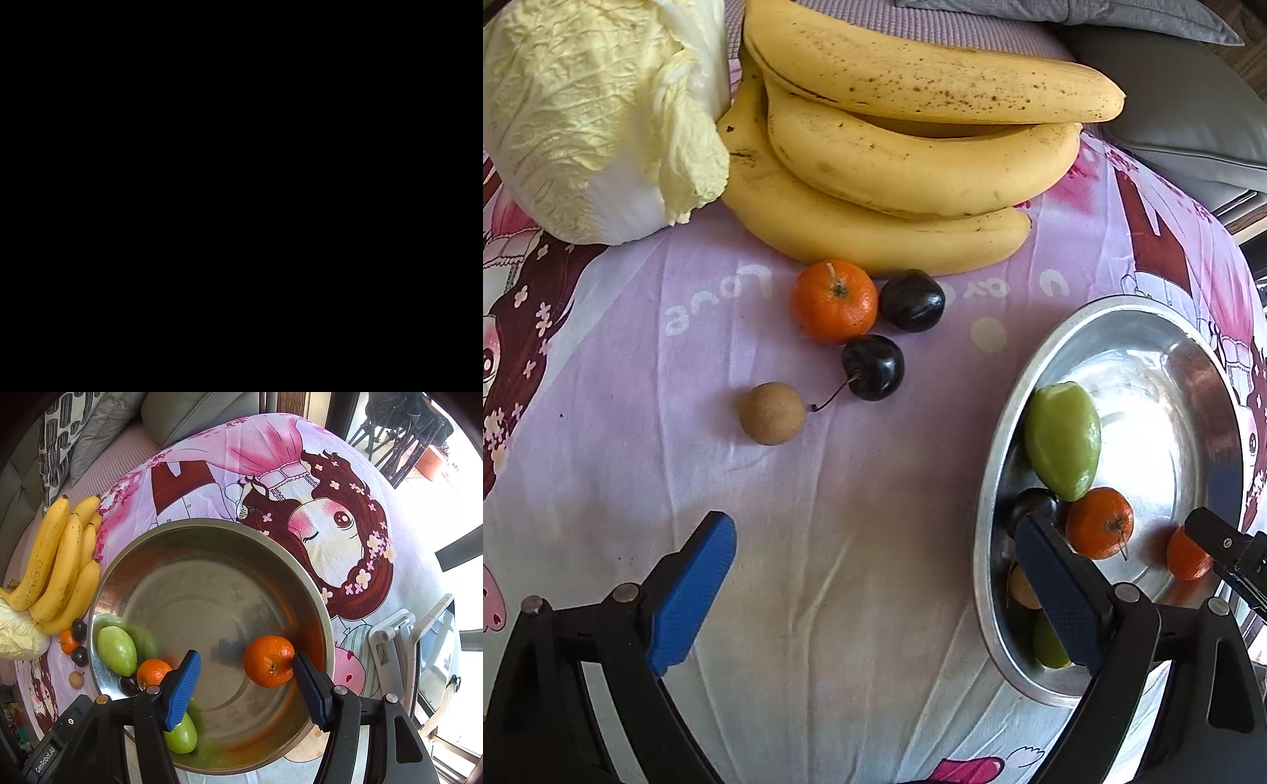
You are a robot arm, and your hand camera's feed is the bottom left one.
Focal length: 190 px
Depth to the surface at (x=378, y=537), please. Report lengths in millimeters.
145 millimeters

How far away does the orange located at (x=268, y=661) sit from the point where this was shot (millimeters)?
123 millimeters

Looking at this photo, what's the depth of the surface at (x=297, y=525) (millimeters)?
157 millimeters

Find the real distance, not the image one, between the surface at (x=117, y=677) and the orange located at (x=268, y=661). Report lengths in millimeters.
165 millimeters

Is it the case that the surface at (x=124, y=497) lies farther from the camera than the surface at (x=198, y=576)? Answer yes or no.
Yes

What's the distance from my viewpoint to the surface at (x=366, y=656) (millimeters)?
143 millimeters

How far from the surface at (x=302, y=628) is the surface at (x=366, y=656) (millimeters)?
75 millimeters

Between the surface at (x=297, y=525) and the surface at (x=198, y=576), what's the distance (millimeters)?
103 millimeters

